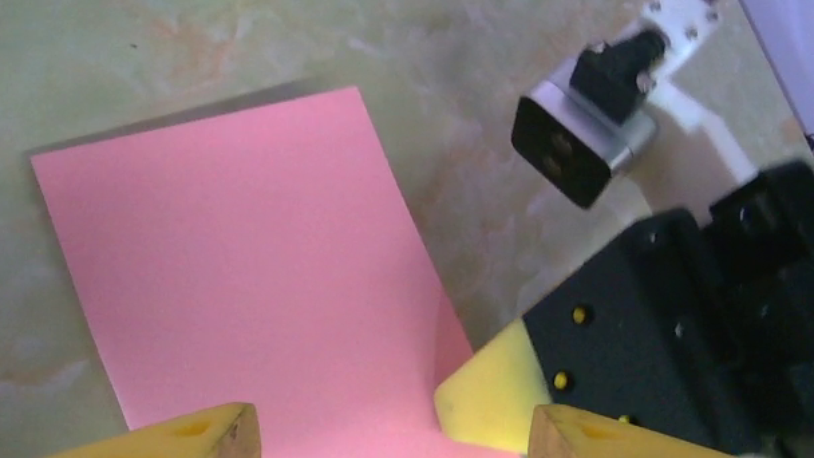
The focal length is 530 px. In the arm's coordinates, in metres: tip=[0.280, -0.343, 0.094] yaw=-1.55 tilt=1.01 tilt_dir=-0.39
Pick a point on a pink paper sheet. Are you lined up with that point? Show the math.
Pink paper sheet: pixel (249, 263)
Spot straight below the gripper: (254, 411)
Offset right in the image ≈ -0.007 m
Offset up in the image ≈ 0.045 m
Image right, in the arm's axes = (cos(yaw), sin(yaw)) = (cos(-1.55), sin(-1.55)) = (0.021, -1.000)
Image up, in the arm's axes = (-sin(yaw), cos(yaw)) = (1.000, 0.021)
Move = offset right * image right + offset up * image up = -0.007 * (0.021, -1.000) + 0.045 * (1.000, 0.021) = (0.045, 0.008) m
New position = tip + move = (0.280, -0.343) + (0.045, 0.008) = (0.325, -0.335) m
Length of the move = sqrt(0.045^2 + 0.008^2) = 0.046 m
Lined up (within 0.02 m)? 0.046 >= 0.02, so no
